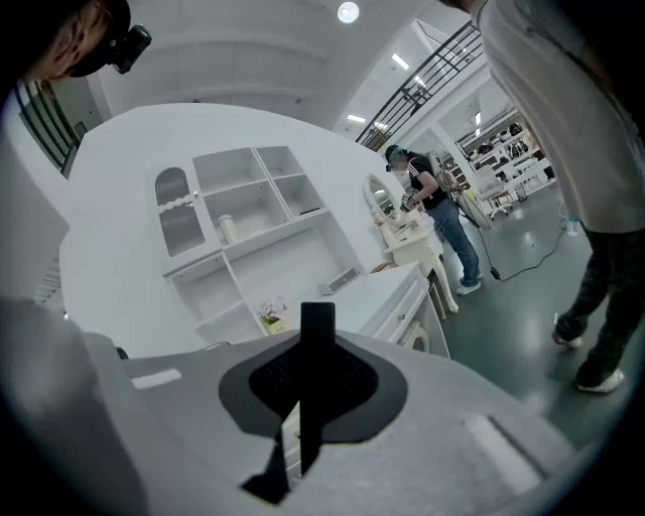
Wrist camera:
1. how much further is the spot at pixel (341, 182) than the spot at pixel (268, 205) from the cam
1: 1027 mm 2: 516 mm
2: 516 mm
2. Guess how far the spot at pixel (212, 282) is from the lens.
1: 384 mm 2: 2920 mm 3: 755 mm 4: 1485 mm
3: 755 mm
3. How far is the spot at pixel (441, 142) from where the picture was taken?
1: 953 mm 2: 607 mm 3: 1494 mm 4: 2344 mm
4: 2344 mm
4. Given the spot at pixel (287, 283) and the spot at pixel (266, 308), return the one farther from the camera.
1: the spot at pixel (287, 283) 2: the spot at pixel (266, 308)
1: the spot at pixel (287, 283)
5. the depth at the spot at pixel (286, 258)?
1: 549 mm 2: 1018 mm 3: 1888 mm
2: 1018 mm
